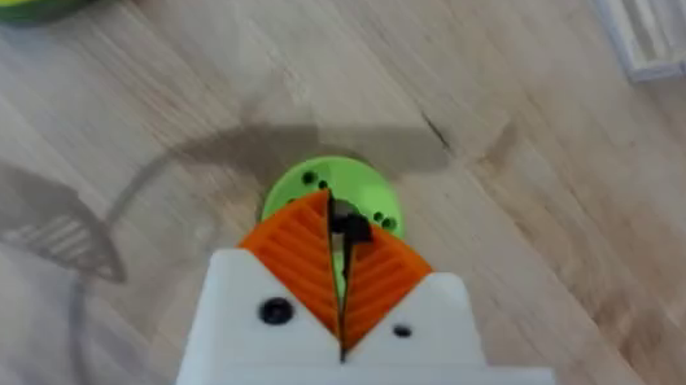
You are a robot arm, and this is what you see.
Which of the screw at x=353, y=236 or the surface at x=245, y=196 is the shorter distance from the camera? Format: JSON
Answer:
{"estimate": "screw at x=353, y=236"}
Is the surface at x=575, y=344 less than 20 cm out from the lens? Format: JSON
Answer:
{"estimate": false}
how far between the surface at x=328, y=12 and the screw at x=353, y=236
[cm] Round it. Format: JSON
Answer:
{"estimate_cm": 17}
